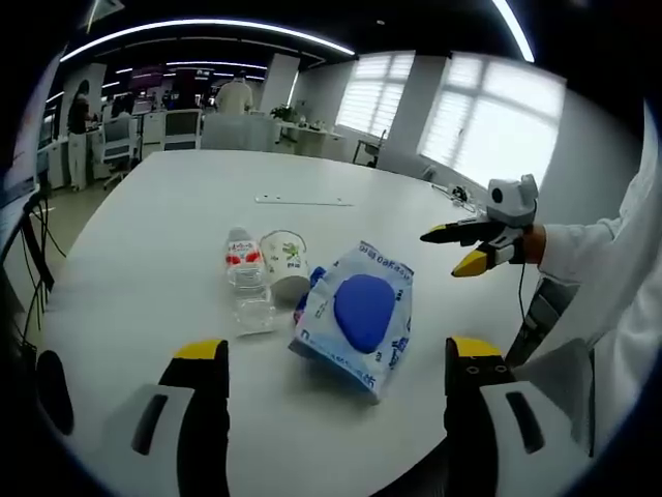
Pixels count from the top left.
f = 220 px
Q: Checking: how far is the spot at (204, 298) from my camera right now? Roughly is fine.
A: 24 cm
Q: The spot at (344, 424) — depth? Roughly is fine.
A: 17 cm
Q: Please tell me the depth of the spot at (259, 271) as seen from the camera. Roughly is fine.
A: 24 cm
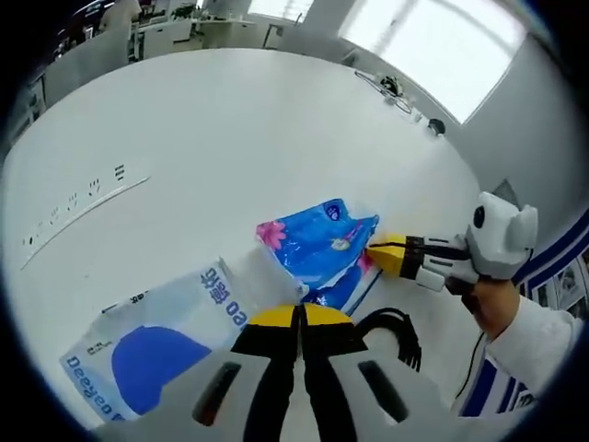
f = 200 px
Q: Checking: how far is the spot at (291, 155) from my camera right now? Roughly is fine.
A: 26 cm
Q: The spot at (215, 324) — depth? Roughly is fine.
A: 12 cm
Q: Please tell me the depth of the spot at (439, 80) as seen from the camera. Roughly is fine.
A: 111 cm
